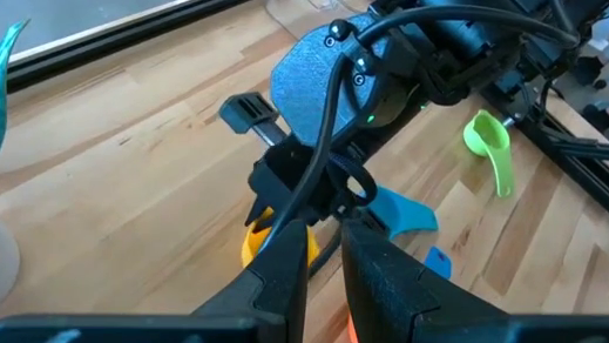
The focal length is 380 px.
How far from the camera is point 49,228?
33.5 centimetres

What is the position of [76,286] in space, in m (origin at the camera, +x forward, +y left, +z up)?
(0.322, 0.198, -0.100)

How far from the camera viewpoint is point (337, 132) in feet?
0.725

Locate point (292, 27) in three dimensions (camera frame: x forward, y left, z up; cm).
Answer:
(57.2, 1.8, 21.7)

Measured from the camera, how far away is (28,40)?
52.10 inches

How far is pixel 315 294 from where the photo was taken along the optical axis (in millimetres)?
396

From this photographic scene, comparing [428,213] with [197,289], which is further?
[428,213]

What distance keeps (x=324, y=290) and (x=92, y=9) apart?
62.82 inches

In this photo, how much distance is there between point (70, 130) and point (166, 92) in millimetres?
113

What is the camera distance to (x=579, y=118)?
0.744 meters

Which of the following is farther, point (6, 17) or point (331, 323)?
point (6, 17)

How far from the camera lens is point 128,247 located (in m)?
0.352

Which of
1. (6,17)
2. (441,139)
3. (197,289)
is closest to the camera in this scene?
(197,289)

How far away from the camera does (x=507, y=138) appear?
592mm

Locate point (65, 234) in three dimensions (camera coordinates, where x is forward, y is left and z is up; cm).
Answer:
(33.7, 21.8, -5.7)

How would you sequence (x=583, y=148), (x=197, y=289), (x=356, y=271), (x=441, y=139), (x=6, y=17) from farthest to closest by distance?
(x=6, y=17), (x=583, y=148), (x=441, y=139), (x=197, y=289), (x=356, y=271)

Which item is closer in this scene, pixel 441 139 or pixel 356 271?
pixel 356 271

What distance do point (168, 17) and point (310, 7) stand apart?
0.202 metres

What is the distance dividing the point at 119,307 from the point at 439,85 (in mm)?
312

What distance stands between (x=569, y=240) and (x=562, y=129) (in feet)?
0.699

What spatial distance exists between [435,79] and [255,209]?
0.199 metres

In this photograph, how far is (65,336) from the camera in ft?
0.114

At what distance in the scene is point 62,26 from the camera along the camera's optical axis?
140.4 centimetres
